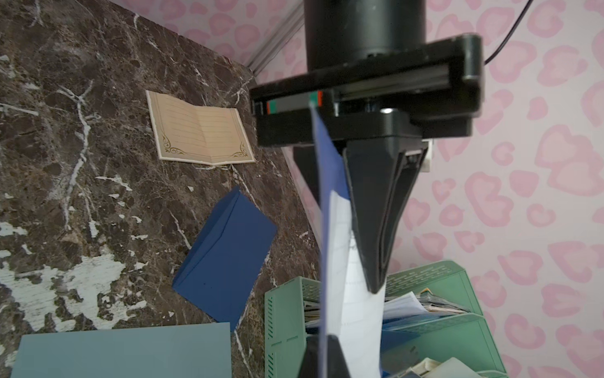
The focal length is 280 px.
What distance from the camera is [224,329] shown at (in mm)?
412

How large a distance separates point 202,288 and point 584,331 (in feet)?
2.021

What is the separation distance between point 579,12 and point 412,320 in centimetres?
54.1

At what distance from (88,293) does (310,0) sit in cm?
36.4

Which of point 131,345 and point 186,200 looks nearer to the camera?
point 131,345

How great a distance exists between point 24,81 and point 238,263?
1.192 feet

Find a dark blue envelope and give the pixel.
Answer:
(326, 168)

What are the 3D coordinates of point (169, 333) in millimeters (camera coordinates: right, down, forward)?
(-167, 172, 360)

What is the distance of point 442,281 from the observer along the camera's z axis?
0.512m

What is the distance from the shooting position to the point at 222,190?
0.533m

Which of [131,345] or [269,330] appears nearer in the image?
[131,345]

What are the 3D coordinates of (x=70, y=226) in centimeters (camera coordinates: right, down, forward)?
(-27.1, 4.1, 34.3)

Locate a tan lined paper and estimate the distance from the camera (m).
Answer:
(198, 134), 0.549 m

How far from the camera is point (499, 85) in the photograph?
0.493 meters

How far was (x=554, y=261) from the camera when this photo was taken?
0.440 meters

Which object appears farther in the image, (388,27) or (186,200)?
(186,200)

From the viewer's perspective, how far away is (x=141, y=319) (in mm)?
348

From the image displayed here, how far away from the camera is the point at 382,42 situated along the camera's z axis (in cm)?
11.6

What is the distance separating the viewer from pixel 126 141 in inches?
17.37
